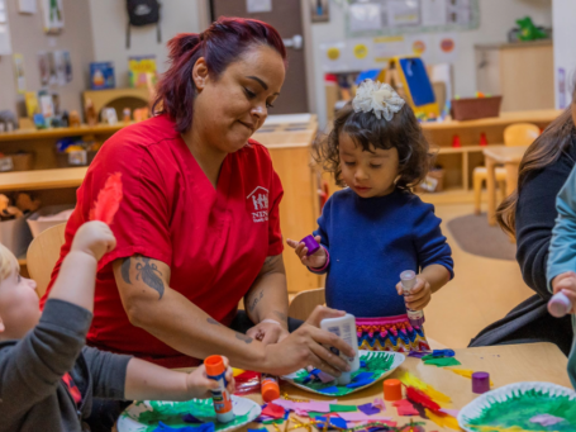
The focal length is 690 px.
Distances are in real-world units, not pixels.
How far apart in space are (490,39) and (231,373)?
22.9 feet

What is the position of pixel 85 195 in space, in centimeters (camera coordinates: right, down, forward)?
(-44, -4, 150)

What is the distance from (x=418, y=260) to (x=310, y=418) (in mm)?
669

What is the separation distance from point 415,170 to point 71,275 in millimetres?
959

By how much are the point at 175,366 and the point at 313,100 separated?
21.2 ft

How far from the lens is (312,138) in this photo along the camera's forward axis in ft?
11.5

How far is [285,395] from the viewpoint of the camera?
1.27 meters

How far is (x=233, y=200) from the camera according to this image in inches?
62.9

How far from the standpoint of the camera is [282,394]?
128 centimetres

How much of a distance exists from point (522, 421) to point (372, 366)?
324 millimetres

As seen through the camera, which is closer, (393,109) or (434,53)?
(393,109)

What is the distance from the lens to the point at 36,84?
582 cm

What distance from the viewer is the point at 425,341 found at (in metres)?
1.68

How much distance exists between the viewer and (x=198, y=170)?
154 centimetres

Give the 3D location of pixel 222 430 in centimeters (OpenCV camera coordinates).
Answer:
(-11, 35, 112)

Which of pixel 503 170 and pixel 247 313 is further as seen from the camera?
pixel 503 170

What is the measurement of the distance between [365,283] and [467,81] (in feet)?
20.9

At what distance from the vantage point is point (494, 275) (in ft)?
13.4

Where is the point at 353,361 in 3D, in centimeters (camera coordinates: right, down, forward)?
(12, 27, 130)

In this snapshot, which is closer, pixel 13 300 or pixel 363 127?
pixel 13 300

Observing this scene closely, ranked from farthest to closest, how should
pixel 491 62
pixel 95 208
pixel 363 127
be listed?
pixel 491 62, pixel 363 127, pixel 95 208

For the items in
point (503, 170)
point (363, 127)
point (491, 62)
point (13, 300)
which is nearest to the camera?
point (13, 300)

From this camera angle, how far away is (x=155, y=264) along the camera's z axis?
138 cm
